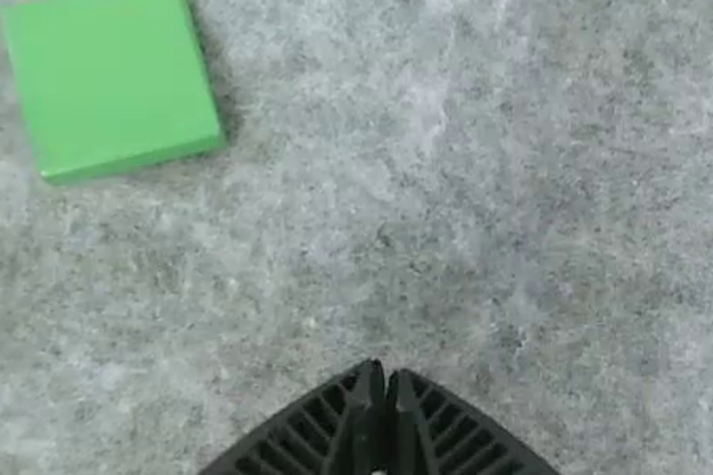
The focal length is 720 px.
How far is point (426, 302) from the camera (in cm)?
15.1
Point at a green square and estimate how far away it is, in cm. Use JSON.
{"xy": [108, 75], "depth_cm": 14.2}
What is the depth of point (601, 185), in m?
0.16
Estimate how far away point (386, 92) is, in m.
0.15
